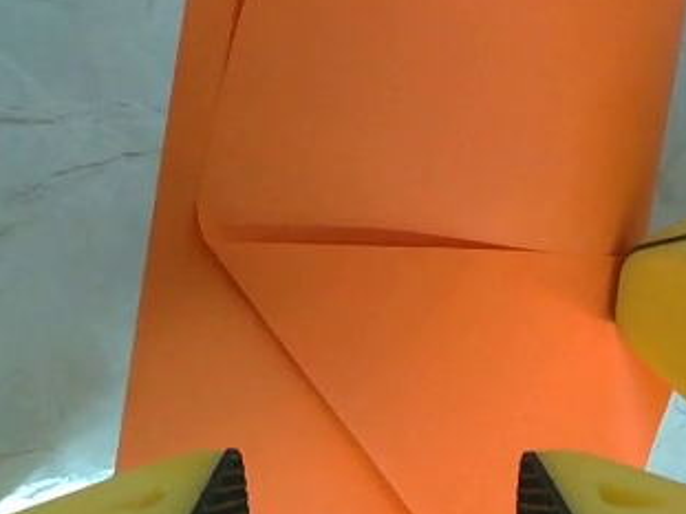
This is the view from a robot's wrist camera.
For point x=164, y=56 and point x=640, y=318, whose distance to the camera is larger?
point x=640, y=318
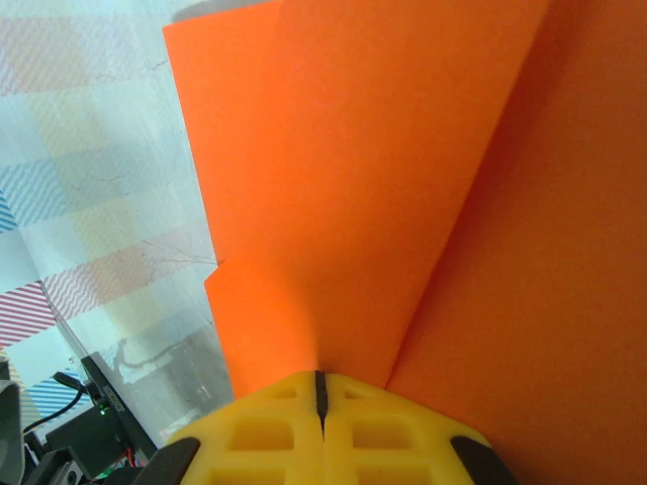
For point x=188, y=127 and point x=321, y=123, whose distance to the camera is larger?
point x=188, y=127
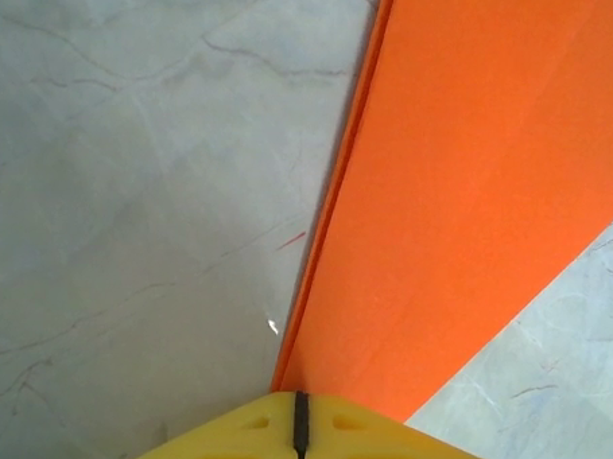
For point x=535, y=428 and point x=372, y=308, whose distance to the camera is larger?
point x=535, y=428
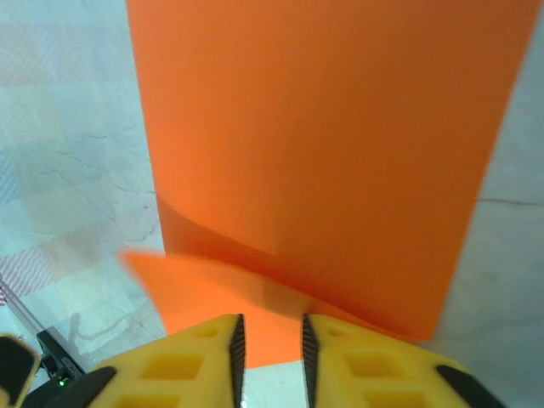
For point x=310, y=335 and point x=118, y=116, whose distance to the camera is larger?
point x=118, y=116
